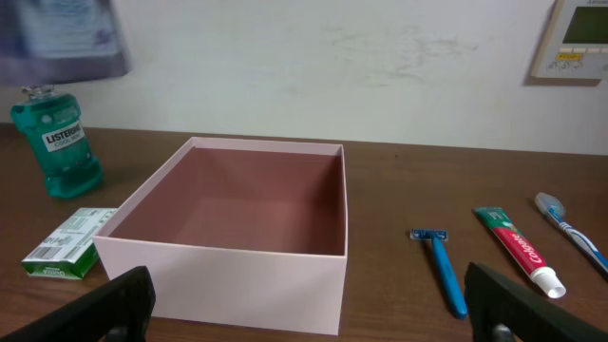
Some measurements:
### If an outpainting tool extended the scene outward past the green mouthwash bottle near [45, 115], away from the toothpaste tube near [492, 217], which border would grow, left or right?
left

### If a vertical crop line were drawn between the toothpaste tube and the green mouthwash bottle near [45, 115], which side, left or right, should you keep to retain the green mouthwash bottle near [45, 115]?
left

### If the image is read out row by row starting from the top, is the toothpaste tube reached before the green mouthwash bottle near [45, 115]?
no

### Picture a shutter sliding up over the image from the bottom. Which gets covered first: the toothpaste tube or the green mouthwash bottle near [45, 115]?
the toothpaste tube

